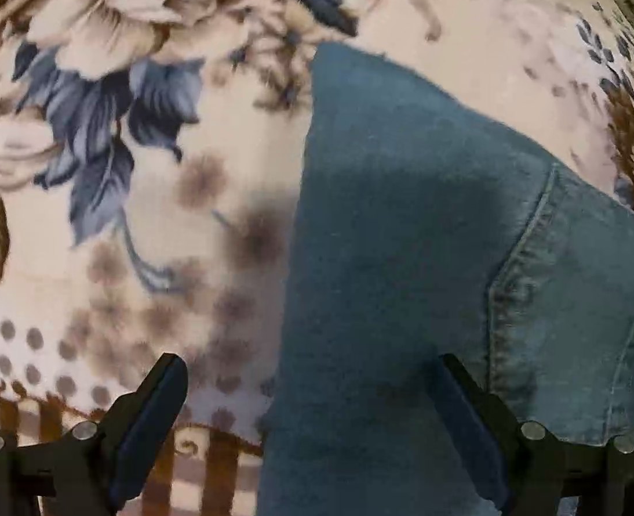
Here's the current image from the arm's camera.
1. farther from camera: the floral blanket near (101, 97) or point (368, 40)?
point (368, 40)
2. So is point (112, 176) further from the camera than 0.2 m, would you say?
no
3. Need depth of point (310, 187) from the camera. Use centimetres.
13.9 cm
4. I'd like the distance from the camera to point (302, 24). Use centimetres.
14.4 cm
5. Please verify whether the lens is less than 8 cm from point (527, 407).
no
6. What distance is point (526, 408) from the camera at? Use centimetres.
13.9 cm
